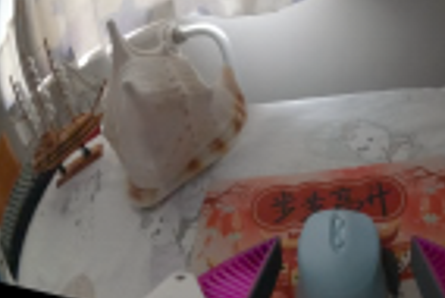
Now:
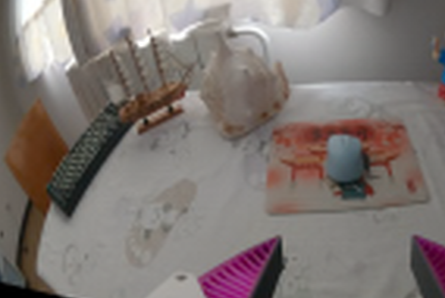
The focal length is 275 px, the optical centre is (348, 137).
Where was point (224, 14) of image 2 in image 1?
[169, 11]
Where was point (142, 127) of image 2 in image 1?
[60, 177]
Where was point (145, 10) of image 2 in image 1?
[84, 19]
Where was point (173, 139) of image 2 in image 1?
[82, 201]
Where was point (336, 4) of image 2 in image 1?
out of view
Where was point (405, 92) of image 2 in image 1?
out of view
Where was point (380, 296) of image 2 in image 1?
out of view
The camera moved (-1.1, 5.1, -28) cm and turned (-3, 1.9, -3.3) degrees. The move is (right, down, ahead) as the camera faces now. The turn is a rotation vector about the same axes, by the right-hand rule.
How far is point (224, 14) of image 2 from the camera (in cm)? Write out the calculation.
Same point in image 1: (169, 11)
Lens distortion: too large to triangulate
Estimated depth ≈ 69.4 cm
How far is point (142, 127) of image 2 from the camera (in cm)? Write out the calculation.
Same point in image 1: (60, 177)
Lens distortion: too large to triangulate
Estimated depth ≈ 49.9 cm
